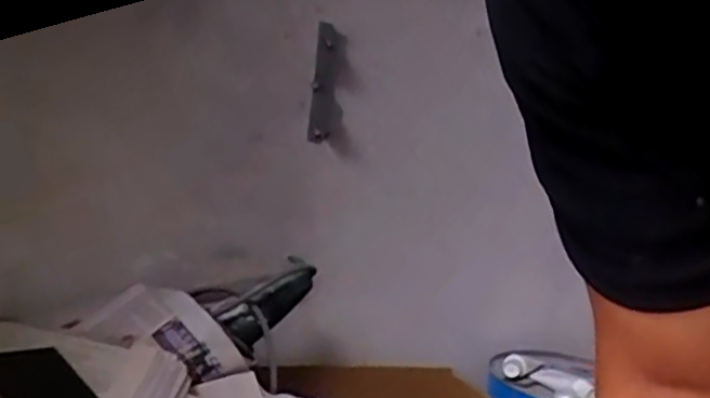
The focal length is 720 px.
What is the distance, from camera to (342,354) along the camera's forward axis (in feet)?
3.58

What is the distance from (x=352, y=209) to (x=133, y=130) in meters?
0.46

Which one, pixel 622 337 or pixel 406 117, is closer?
pixel 622 337

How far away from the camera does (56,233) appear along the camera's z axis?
0.72 m

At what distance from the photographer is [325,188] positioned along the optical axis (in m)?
1.08

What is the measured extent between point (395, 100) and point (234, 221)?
0.33 meters

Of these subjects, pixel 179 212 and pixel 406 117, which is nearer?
pixel 179 212

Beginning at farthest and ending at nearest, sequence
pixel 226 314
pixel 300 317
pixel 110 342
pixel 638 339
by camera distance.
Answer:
1. pixel 300 317
2. pixel 226 314
3. pixel 110 342
4. pixel 638 339

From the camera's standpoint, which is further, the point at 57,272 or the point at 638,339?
the point at 57,272

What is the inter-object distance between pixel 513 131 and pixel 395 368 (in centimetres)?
45.0

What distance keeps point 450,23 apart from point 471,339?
52.8 cm

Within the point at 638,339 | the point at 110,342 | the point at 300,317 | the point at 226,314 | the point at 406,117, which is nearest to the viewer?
the point at 638,339

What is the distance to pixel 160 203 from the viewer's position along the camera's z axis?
882 millimetres

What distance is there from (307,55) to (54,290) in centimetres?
50.6

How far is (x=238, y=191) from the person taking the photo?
91.9cm

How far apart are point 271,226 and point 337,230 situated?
0.12 m

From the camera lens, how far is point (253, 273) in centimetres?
106.1

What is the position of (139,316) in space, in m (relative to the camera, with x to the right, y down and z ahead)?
(-0.242, 0.131, 0.804)

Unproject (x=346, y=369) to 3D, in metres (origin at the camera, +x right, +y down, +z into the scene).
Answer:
(-0.012, 0.260, 1.093)

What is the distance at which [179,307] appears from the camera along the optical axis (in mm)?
823

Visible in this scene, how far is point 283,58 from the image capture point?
1.03 m

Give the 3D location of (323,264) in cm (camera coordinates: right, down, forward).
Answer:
(-4.8, 9.8, 107.6)

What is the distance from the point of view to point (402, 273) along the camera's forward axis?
1172mm
